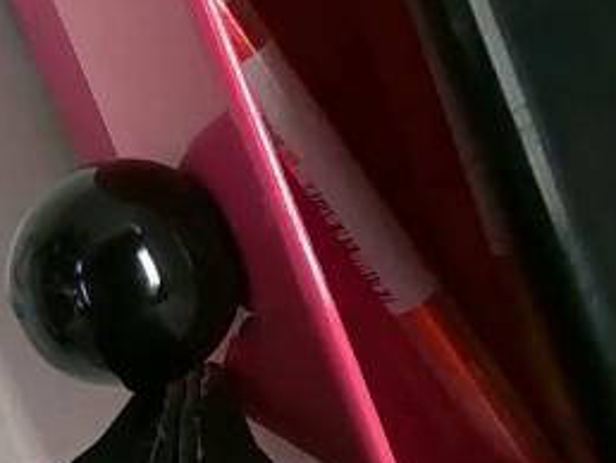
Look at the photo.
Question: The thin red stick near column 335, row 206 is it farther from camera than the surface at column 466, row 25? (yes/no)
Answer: Yes

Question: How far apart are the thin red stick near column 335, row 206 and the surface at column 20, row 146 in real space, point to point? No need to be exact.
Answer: 15 cm

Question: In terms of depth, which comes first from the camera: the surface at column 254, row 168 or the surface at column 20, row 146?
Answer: The surface at column 254, row 168

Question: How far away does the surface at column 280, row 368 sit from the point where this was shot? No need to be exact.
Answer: 13 cm

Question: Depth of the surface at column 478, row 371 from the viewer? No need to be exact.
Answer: 13 cm

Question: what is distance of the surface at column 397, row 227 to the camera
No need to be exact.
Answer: 14 cm

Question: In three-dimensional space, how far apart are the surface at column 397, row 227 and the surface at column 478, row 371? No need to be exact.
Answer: 2 cm

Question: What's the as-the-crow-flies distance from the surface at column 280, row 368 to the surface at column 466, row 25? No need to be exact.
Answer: 5 cm

